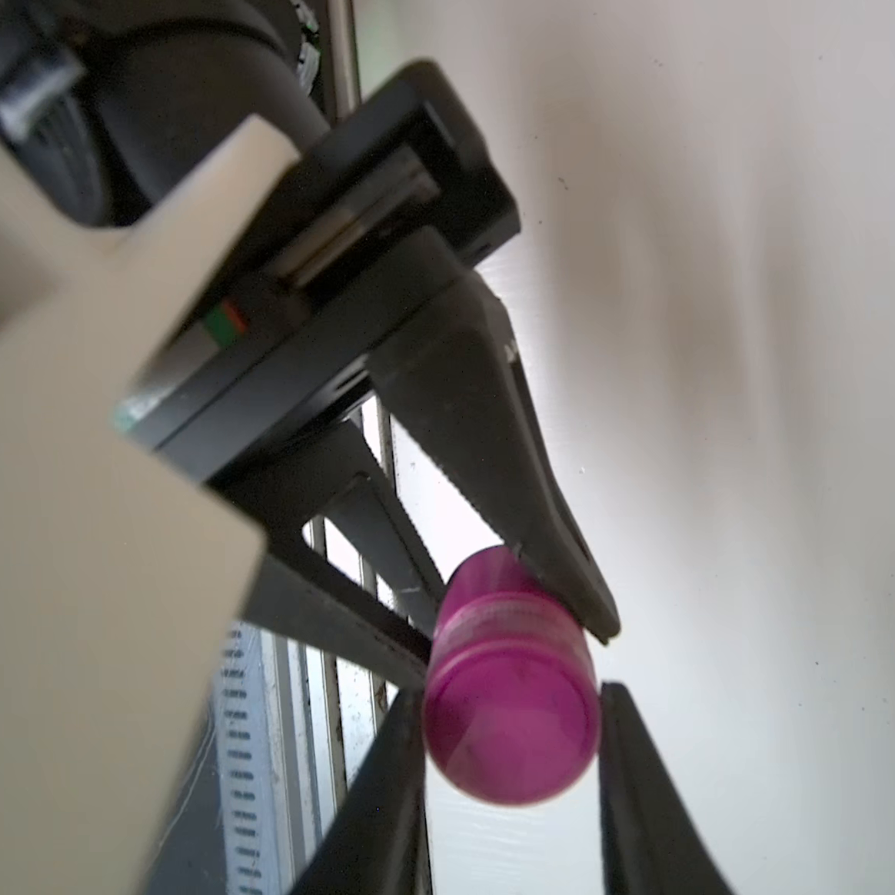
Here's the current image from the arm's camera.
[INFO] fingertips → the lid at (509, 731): 0.003 meters.
